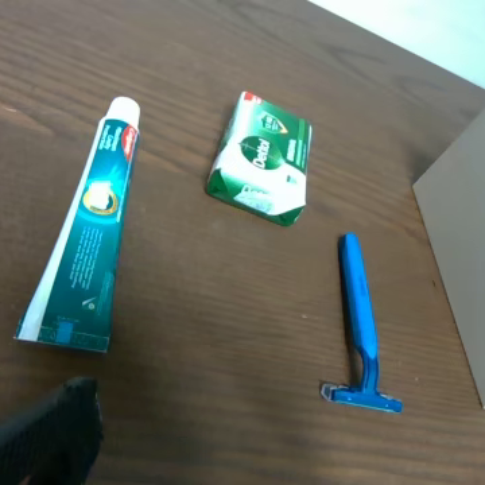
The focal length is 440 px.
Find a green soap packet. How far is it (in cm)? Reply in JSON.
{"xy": [259, 173], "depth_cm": 25.5}
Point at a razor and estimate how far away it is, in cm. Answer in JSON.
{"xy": [360, 396], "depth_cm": 21.7}
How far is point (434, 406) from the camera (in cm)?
24.9
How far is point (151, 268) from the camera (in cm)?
21.8
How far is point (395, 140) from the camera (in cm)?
41.4
